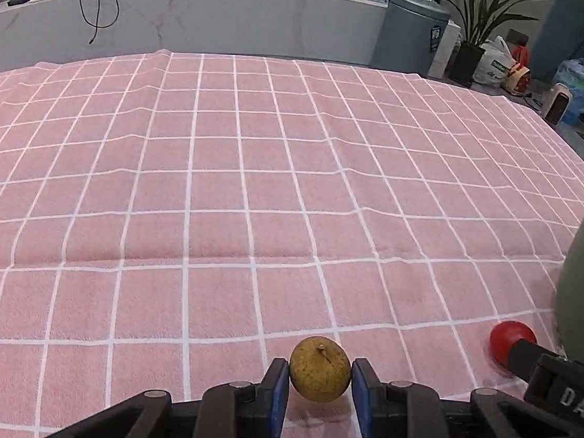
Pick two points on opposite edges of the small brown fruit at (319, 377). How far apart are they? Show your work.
Physical span ≈ 2.7 cm
Opposite edges: (319, 335), (319, 403)
Span in pixels = 403 - 335 = 68 px
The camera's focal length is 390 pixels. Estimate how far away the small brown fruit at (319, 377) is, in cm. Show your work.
Distance = focal length · physical span / span in pixels = 390 · 2.7 / 68 = 15.5 cm
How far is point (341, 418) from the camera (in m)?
0.179
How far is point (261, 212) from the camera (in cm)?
25.2
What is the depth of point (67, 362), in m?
0.160
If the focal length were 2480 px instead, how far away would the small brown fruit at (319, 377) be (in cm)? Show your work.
Distance = focal length · physical span / span in pixels = 2480 · 2.7 / 68 = 98.5 cm
